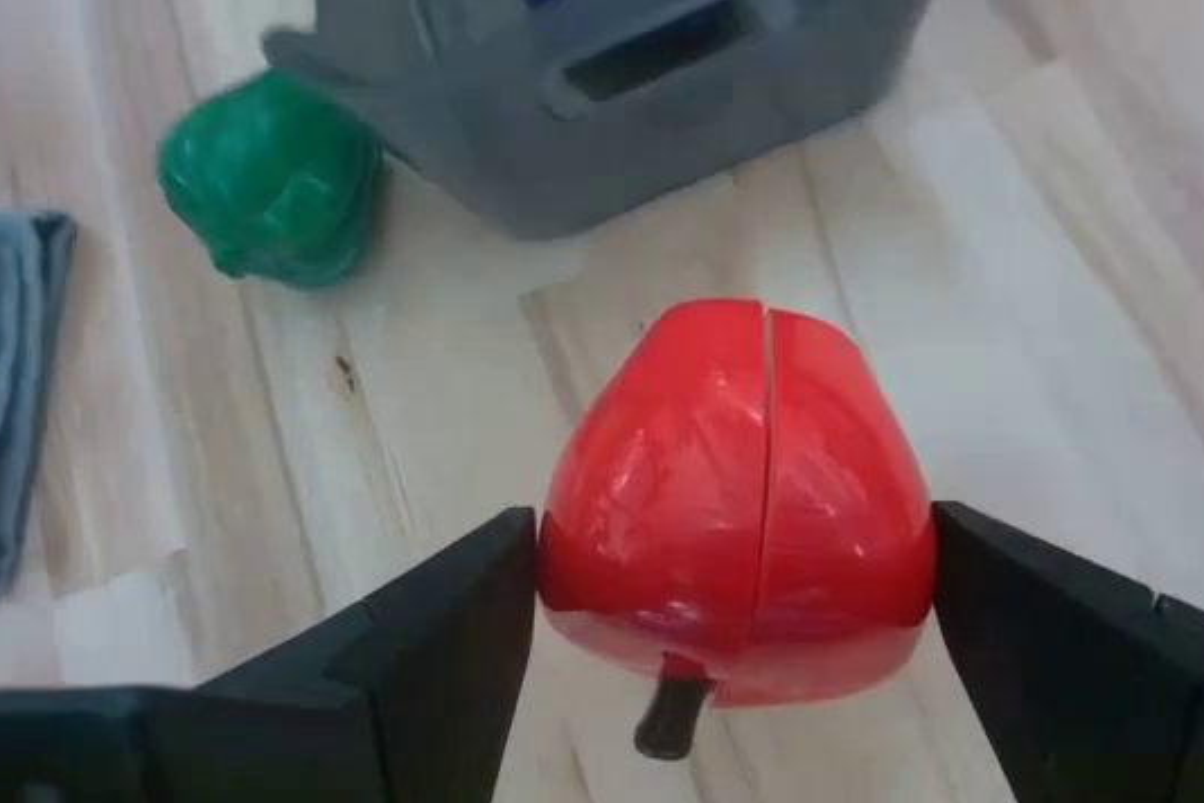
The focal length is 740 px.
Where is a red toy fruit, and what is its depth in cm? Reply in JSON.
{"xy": [738, 537], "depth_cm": 8.5}
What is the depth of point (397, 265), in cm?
20.4
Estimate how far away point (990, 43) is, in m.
0.188
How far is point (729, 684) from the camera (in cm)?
9.4
